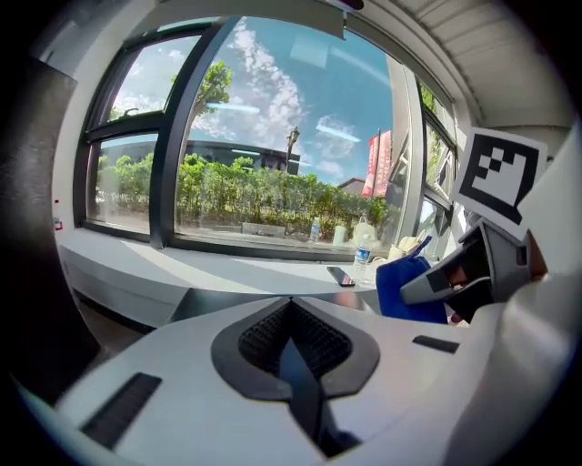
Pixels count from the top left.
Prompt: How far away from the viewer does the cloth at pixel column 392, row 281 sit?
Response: 14.5 centimeters

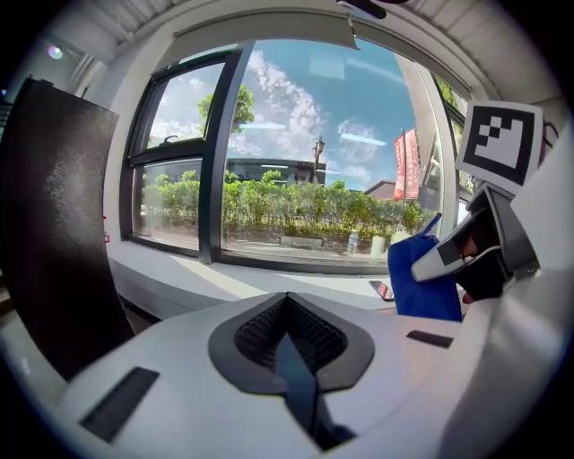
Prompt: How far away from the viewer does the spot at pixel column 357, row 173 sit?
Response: 73.1 centimeters

